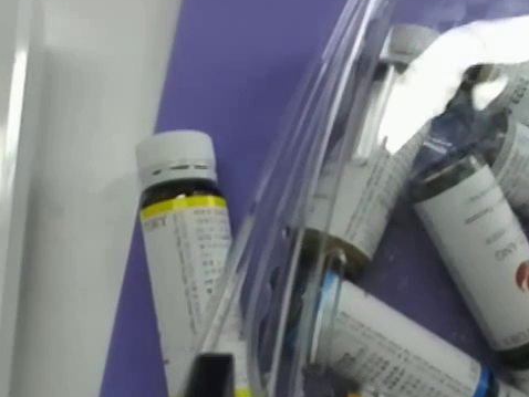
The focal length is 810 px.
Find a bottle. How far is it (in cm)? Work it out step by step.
Location: (184, 260)
Edges: (148, 274), (227, 261)
Span in pixels = sqrt((227 - 148)^2 + (274 - 261)^2) = 80 px
Actual span ≈ 2.1 cm
Depth = focal length * actual span / span in pixels = 810 * 2.1 / 80 = 21.3 cm
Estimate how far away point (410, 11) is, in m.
0.26
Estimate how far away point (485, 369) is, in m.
0.23
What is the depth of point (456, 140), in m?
0.24
